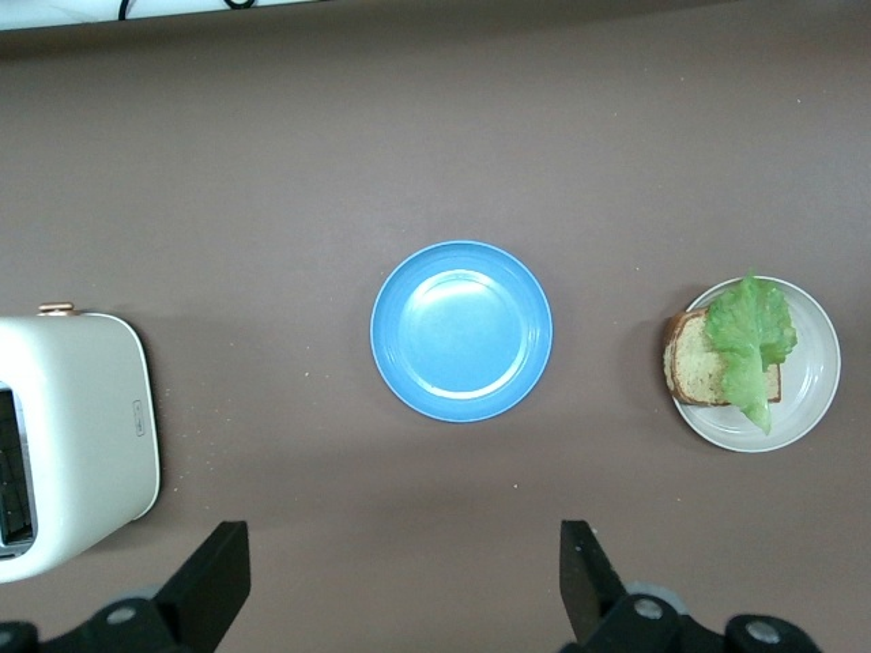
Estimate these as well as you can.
Would an arrow drawn from the gripper pointing away from the white toaster aim to the left or right?
Answer: right
Does the white toaster come after or before the image centre in a right-to-left scan?
Answer: after
